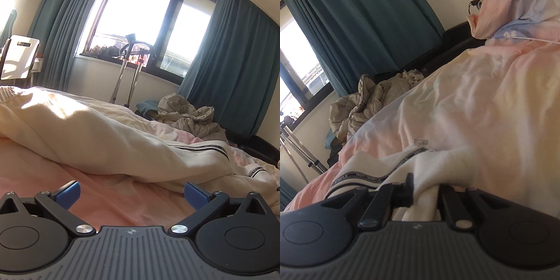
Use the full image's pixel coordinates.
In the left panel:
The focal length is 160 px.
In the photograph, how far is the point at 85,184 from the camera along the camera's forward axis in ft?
0.727

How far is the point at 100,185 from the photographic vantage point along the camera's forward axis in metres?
0.235

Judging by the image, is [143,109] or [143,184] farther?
[143,109]

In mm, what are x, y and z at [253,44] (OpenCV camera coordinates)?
(1410, -1179, 1343)

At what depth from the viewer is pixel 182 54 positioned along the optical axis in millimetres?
1650

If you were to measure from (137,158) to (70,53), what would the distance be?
1.652 metres

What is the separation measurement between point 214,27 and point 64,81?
1.757m

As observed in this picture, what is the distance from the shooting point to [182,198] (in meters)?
0.293

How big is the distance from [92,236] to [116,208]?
0.476ft

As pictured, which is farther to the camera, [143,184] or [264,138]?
[264,138]

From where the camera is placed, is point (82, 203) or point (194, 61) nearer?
point (82, 203)

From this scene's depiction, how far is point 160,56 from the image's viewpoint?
1645 mm

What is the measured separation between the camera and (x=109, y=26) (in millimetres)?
1557

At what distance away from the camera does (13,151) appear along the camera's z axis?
19.8 cm

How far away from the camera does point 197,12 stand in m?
1.415

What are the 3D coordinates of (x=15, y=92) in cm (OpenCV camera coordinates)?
(-22.8, -8.9, 22.3)

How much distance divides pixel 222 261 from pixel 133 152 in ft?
0.734
